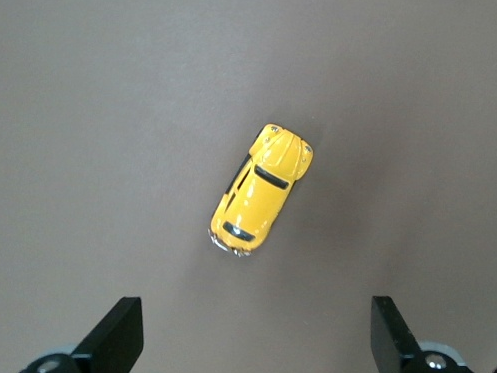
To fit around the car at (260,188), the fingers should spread 4.4 centimeters.
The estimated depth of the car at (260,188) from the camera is 29.4 centimeters.
